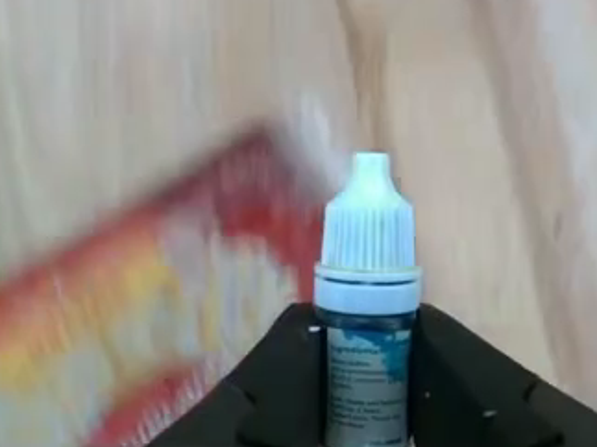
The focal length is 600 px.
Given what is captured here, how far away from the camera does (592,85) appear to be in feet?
0.686

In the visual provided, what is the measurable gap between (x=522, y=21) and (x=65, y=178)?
0.170 meters

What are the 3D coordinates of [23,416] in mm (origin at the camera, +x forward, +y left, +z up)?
(173, 80, -56)

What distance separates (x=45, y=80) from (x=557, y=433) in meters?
0.201

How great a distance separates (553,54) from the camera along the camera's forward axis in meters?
0.211

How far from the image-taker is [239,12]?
0.215 metres

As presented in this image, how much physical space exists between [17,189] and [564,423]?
0.187 m

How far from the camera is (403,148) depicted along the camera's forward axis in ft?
0.670

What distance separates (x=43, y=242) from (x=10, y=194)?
0.021 meters

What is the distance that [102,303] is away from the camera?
181 mm

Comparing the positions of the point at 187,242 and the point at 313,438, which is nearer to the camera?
the point at 313,438

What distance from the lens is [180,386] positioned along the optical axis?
17.7cm

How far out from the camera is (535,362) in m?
0.190

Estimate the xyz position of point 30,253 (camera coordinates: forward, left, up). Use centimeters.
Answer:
(19.6, 8.8, -1.0)

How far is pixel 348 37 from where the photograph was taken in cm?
21.3

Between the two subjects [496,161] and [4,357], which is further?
[496,161]

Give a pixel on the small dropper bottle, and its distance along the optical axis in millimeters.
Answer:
(365, 326), 92 millimeters

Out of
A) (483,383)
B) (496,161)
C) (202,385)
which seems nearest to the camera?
(483,383)
